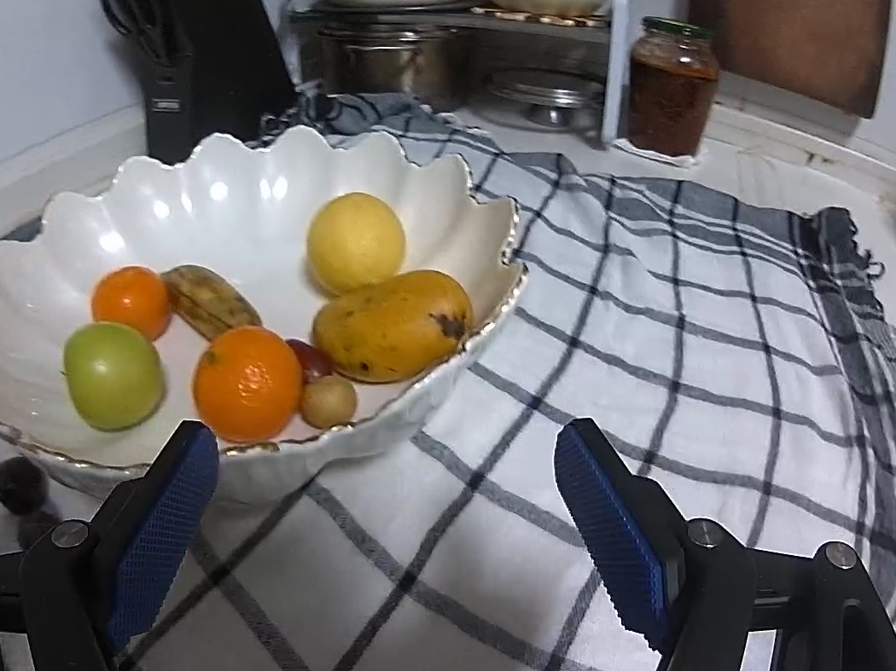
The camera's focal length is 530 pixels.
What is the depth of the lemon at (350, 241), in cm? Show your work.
Physical size ≈ 5.2 cm
Opposite edges: (307, 254), (401, 226)
Apparent size = √((401 − 307)² + (254 − 226)²) = 98 px
Distance = focal length × physical size ÷ apparent size = 530 × 5.2 ÷ 98 = 28.1 cm
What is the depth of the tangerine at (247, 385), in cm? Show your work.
Physical size ≈ 4.3 cm
Opposite edges: (203, 354), (291, 416)
Apparent size = √((291 − 203)² + (416 − 354)²) = 108 px
Distance = focal length × physical size ÷ apparent size = 530 × 4.3 ÷ 108 = 21.1 cm
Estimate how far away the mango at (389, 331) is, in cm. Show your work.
Physical size ≈ 6.7 cm
Opposite edges: (325, 352), (470, 306)
Apparent size = √((470 − 325)² + (352 − 306)²) = 152 px
Distance = focal length × physical size ÷ apparent size = 530 × 6.7 ÷ 152 = 23.4 cm
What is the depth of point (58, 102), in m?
0.43
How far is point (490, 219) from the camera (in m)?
0.26
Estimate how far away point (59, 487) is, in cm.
19.4
